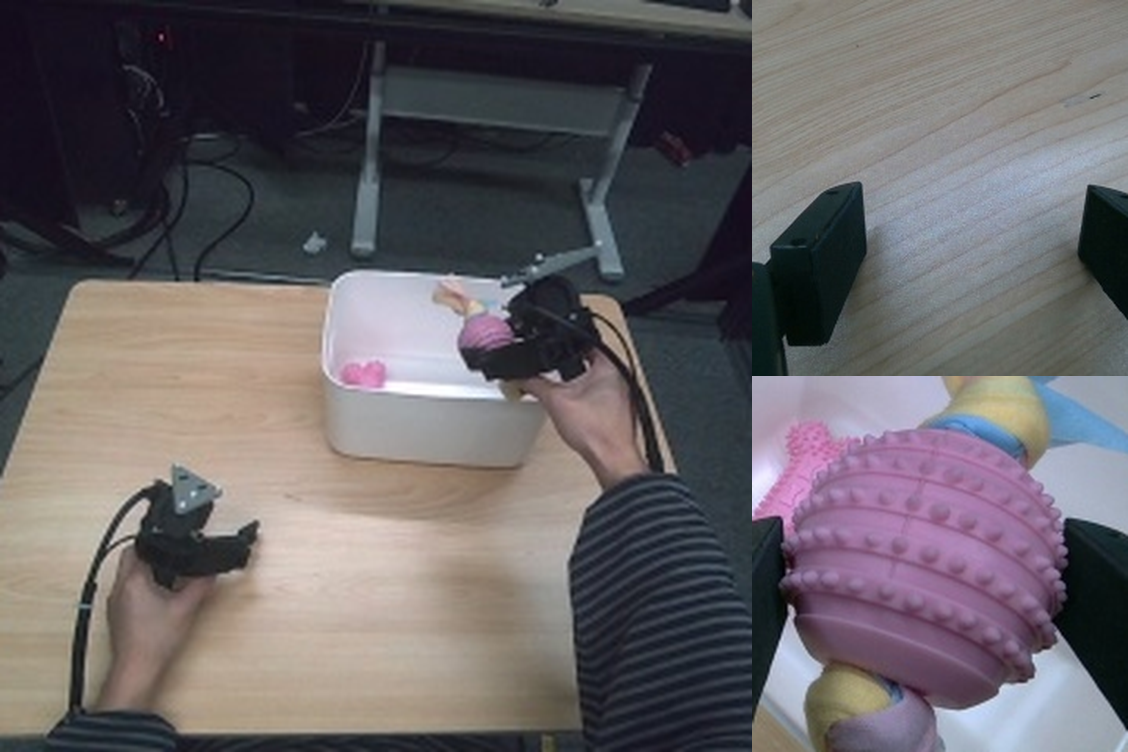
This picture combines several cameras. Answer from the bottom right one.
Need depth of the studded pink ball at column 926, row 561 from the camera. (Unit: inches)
3.0 in

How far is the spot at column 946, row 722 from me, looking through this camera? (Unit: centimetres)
27.1 cm

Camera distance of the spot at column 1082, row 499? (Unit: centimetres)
25.8 cm

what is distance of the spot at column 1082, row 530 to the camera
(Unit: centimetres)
9.5 cm

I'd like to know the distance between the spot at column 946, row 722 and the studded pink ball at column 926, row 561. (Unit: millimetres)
214 mm

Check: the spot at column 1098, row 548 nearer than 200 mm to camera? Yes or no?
yes

